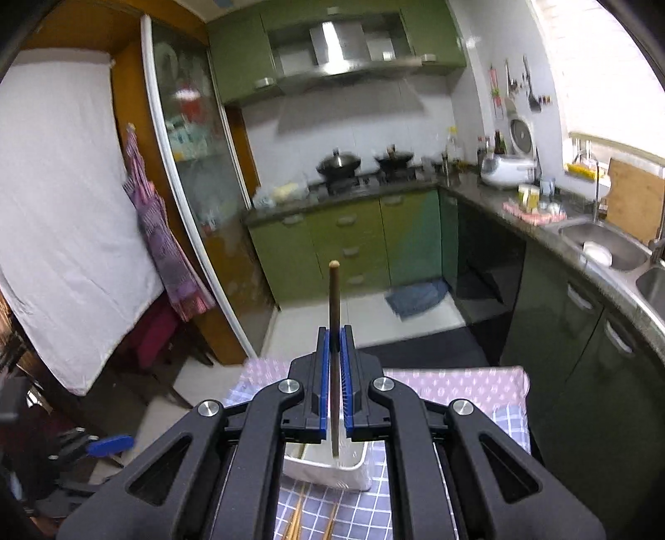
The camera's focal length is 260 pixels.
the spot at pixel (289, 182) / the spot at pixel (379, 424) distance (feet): 6.5
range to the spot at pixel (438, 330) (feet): 4.9
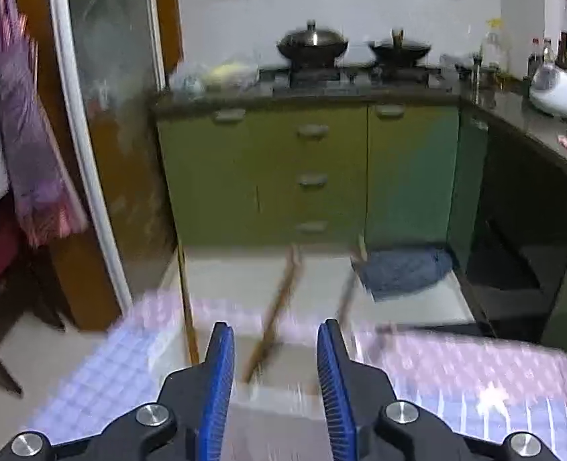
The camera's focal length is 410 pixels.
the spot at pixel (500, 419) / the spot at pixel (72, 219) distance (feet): 4.3
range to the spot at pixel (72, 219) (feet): 4.1
